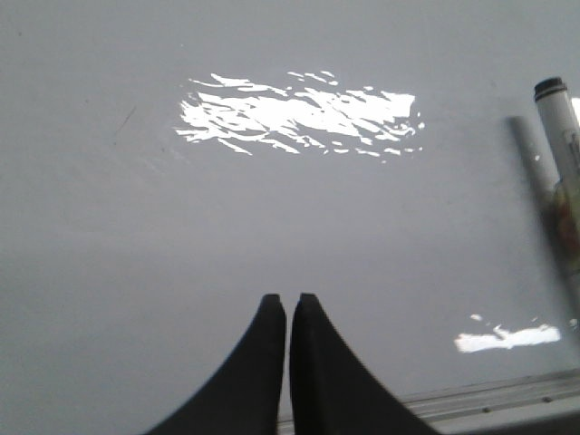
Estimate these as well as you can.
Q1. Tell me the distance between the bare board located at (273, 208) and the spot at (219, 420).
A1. 14.4 centimeters

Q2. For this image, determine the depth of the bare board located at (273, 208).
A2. 20.5 centimeters

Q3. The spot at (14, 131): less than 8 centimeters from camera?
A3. nope

